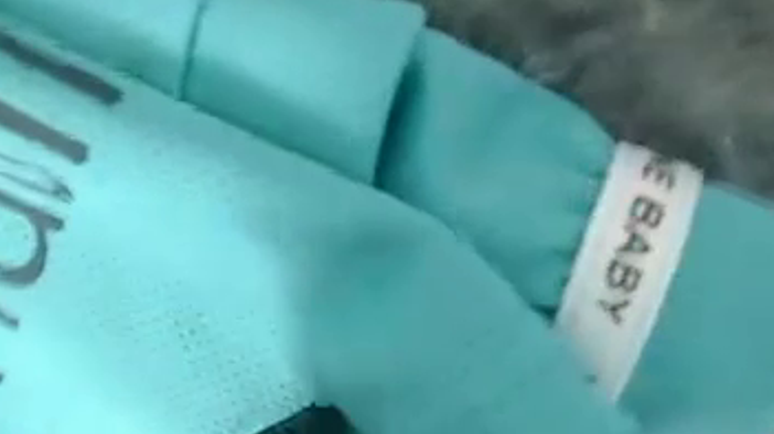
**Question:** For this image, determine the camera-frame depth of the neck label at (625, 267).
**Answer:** 12.3 centimetres

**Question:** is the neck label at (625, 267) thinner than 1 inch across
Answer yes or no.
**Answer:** Yes

